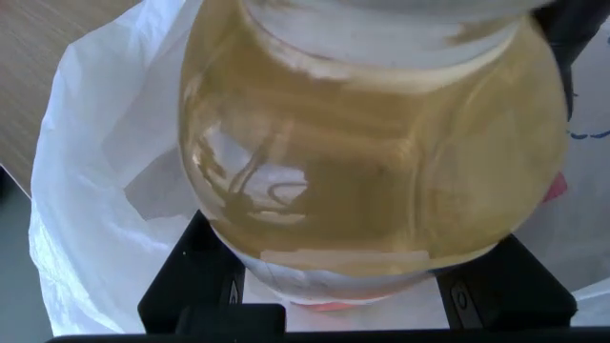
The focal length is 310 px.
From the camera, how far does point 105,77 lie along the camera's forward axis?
183 millimetres

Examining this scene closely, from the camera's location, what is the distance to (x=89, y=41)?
0.18 m

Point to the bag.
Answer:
(105, 171)

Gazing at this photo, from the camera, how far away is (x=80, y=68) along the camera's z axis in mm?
177

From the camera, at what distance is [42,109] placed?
0.22 metres

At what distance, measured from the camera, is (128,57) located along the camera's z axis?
0.19 m

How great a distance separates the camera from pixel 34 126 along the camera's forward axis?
21.0cm

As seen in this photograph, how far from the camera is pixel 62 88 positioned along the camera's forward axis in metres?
0.17

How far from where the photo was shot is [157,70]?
0.647 feet

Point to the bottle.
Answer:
(371,163)
